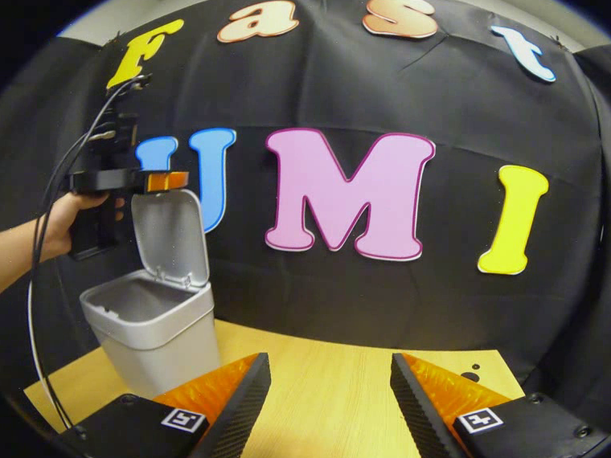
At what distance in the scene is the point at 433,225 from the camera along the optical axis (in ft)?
1.67

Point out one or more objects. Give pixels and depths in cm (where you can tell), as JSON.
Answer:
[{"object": "bin", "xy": [153, 331], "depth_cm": 26.9}, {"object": "cables", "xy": [30, 300]}]

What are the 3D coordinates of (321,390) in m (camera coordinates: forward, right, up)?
(0.463, 0.029, -0.403)

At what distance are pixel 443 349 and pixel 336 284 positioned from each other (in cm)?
38.9

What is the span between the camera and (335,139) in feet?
1.70

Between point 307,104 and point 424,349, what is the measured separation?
77.5cm

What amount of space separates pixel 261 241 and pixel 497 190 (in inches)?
22.46

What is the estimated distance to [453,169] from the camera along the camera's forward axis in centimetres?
47.5

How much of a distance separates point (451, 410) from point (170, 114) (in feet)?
2.70

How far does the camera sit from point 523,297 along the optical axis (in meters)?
0.48

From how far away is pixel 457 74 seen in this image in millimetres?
438

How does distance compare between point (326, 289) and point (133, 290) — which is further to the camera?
point (326, 289)

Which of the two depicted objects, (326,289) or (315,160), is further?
(326,289)

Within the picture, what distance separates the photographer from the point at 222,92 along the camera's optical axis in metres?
0.56

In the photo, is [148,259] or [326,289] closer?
[148,259]

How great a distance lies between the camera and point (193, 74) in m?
0.57

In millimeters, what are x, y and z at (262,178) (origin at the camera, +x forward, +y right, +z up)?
(573, -98, 130)

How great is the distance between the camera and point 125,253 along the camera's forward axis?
0.66 metres
